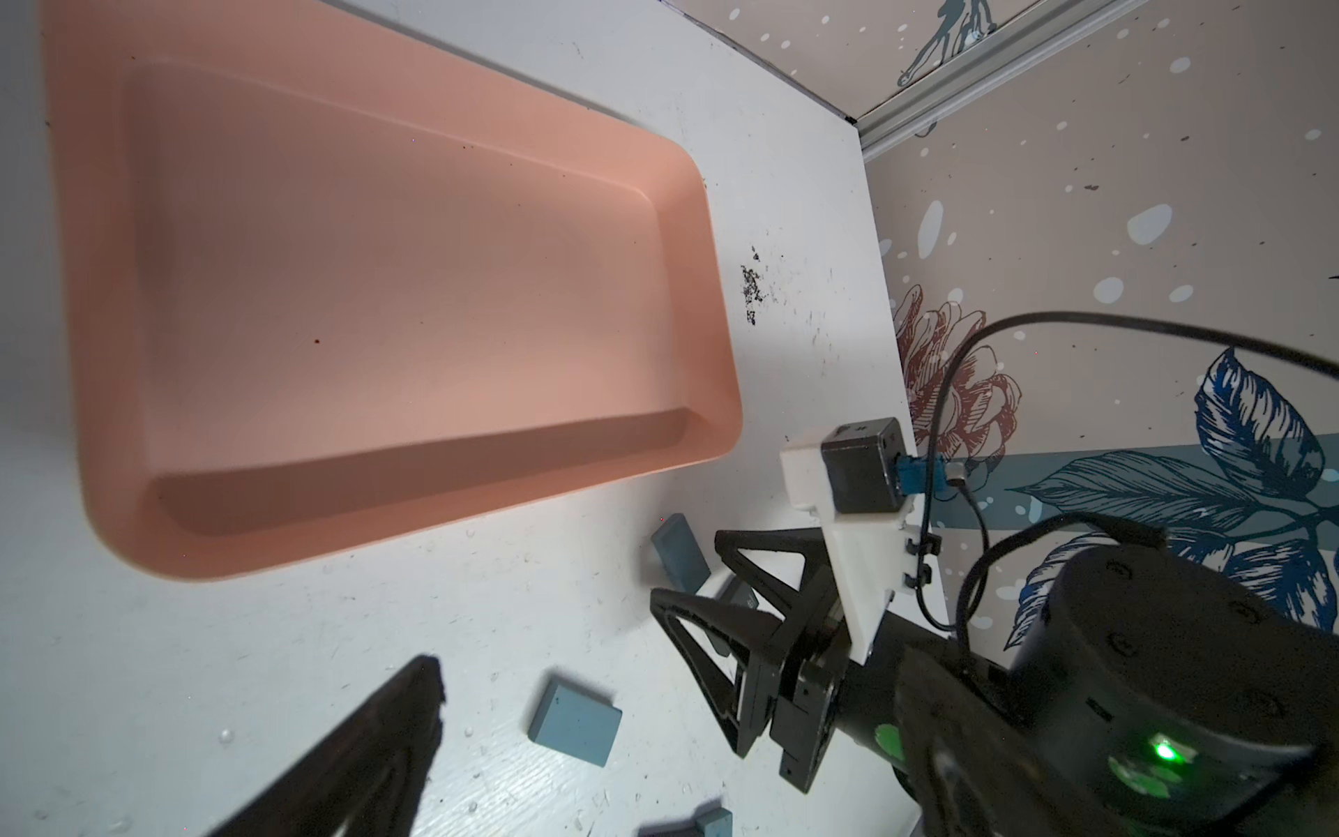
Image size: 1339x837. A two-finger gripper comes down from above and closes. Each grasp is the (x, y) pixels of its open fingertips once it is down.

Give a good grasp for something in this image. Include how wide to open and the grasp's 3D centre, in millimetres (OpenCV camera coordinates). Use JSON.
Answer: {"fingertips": [[552, 778], [593, 672]], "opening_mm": 46, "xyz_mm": [-47, 148, 238]}

